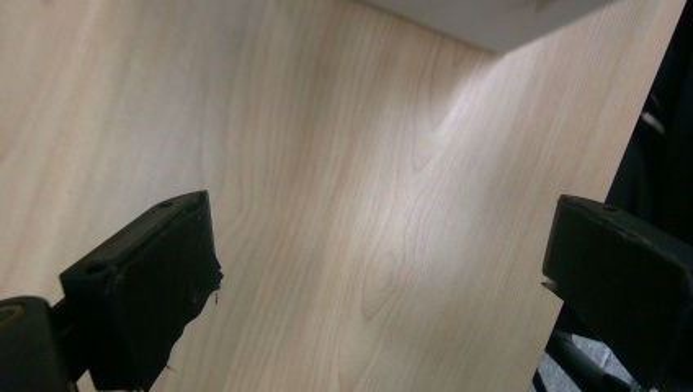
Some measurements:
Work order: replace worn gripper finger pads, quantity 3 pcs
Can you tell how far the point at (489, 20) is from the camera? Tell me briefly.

That's 184 mm.

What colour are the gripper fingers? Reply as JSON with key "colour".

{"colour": "black"}

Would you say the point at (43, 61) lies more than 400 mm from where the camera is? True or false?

false

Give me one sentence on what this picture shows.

A wrist-camera view of two open gripper fingers over a wood-grain surface, with a pale object at the top edge and a dark area on the right.

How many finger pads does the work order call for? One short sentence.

The work order calls for 3 pcs.

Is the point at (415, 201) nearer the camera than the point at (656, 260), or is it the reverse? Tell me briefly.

the point at (656, 260)

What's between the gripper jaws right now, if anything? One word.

Nothing

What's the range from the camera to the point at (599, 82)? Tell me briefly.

Around 221 mm.

